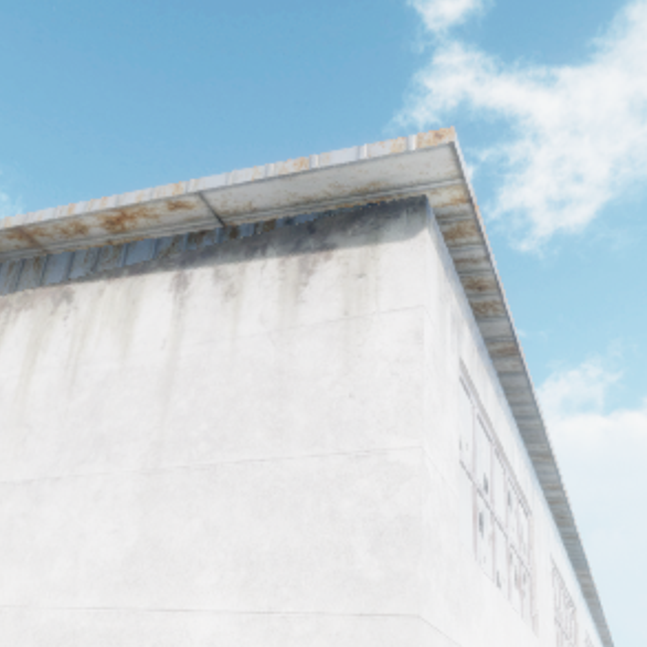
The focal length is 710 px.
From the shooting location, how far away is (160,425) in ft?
23.0

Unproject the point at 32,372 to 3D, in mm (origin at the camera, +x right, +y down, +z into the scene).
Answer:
(-3489, 585, 8221)

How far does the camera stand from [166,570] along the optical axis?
606 cm

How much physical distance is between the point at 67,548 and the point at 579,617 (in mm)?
16452

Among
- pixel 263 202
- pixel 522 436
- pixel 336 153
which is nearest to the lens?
pixel 336 153

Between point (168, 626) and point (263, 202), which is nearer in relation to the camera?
point (168, 626)

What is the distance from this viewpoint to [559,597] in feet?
50.3

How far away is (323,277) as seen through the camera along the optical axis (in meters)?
7.19

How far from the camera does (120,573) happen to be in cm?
623

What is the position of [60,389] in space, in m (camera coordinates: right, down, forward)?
(-3.01, 0.76, 7.86)

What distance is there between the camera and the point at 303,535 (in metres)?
5.74

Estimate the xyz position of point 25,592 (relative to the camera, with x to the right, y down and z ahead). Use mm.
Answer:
(-2964, 2664, 6528)

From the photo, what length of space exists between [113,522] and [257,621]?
1933 mm

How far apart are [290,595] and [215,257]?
12.9ft

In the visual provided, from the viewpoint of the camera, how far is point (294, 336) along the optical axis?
273 inches

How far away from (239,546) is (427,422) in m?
1.95

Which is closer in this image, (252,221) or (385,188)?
(385,188)

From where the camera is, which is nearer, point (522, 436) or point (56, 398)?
point (56, 398)

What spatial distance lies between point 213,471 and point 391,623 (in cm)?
224

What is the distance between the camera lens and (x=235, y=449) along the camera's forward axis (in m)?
6.49

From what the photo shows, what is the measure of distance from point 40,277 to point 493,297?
5677 millimetres

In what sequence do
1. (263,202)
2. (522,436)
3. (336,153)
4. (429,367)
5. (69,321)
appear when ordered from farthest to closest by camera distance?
1. (522,436)
2. (69,321)
3. (263,202)
4. (336,153)
5. (429,367)

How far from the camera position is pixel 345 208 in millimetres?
7573
